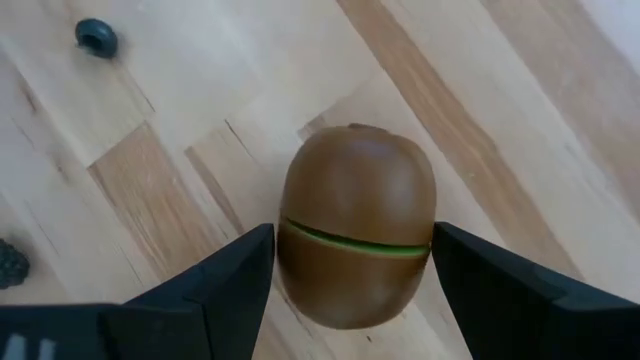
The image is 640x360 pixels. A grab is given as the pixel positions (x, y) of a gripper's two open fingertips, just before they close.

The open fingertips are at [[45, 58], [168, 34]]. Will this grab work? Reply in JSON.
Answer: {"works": true}

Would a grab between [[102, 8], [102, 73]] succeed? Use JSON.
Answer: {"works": true}

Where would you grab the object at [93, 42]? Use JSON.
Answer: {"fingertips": [[89, 80], [118, 0]]}

